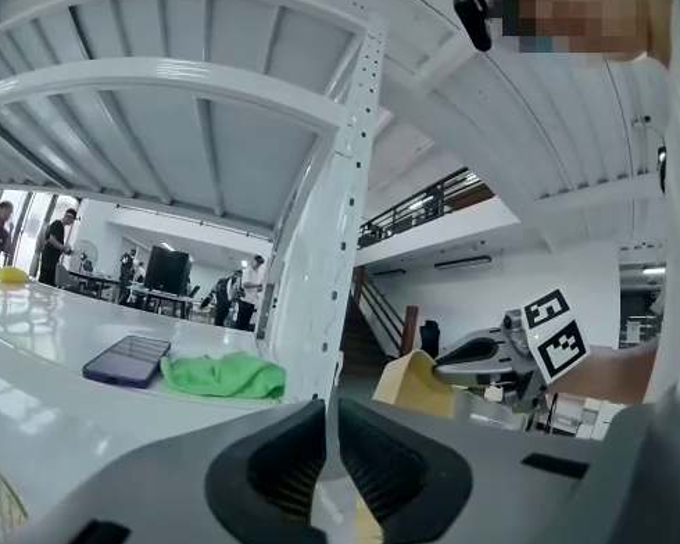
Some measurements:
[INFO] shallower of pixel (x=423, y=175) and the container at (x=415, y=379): the container at (x=415, y=379)
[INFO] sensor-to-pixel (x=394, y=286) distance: 5.48m
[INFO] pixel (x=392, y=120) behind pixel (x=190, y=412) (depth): 4.05m
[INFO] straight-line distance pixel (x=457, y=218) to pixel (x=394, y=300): 2.77m
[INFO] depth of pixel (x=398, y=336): 4.00m
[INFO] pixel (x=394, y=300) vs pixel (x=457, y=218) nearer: pixel (x=457, y=218)
